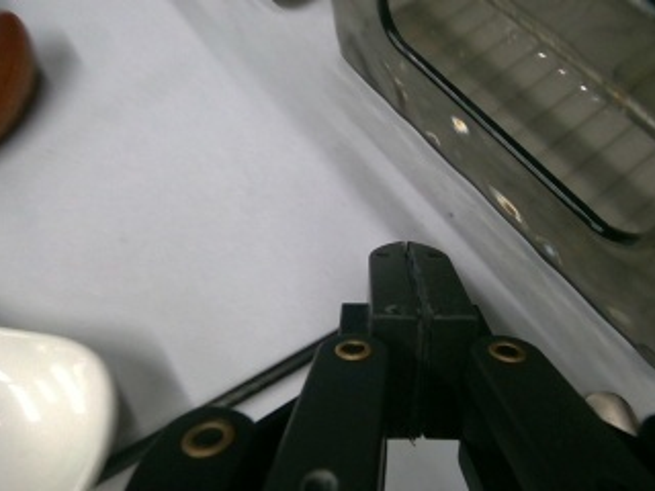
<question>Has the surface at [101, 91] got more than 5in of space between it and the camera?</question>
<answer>Yes.</answer>
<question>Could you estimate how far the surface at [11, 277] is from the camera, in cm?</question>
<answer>That's 15cm.</answer>
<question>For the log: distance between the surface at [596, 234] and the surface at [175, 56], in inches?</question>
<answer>Just about 6in.</answer>
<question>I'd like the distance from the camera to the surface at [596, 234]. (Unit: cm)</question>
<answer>I'd say 9cm.</answer>
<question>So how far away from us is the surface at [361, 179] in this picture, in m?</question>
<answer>0.14m from the camera.</answer>
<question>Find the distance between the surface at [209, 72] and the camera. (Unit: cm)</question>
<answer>Close to 17cm.</answer>
